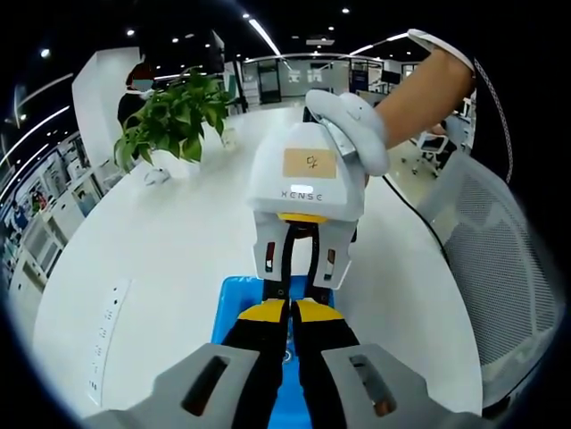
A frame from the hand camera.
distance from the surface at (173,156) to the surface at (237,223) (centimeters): 36.1
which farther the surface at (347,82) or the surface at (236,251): surface at (347,82)
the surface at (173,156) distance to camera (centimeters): 49.3
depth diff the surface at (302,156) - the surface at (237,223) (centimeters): -26.4
